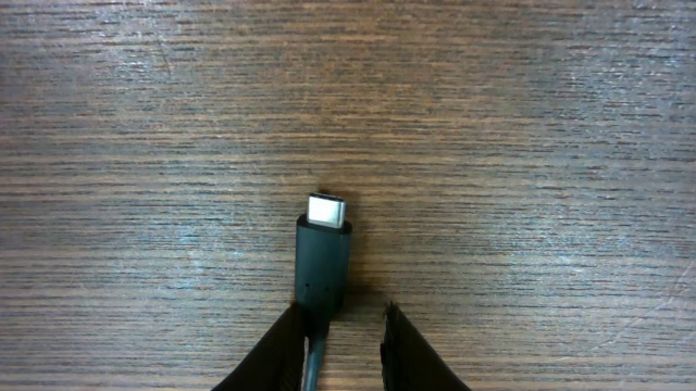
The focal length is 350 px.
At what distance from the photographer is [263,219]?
0.082m

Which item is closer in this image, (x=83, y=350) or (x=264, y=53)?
(x=264, y=53)

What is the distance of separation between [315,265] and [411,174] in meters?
0.030

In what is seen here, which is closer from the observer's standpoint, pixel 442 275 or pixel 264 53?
pixel 264 53

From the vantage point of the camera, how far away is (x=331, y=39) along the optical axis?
0.065 meters

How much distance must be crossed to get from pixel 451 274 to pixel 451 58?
0.051m

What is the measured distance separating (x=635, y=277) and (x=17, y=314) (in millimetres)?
164

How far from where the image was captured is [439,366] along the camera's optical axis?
0.206 ft

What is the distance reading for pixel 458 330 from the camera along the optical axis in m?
0.096

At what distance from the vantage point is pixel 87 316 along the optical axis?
0.097 metres

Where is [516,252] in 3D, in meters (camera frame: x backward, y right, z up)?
(-0.085, 0.041, -0.014)

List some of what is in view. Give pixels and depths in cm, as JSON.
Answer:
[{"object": "charger", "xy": [324, 261], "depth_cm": 8.1}]

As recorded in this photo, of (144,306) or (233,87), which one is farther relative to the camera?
(144,306)

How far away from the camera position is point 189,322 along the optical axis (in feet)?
0.319

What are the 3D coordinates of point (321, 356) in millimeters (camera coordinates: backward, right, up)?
(-98, -6, -45)

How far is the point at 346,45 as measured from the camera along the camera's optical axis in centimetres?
6.6

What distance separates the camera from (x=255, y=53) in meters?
0.067

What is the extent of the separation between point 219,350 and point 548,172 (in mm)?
98
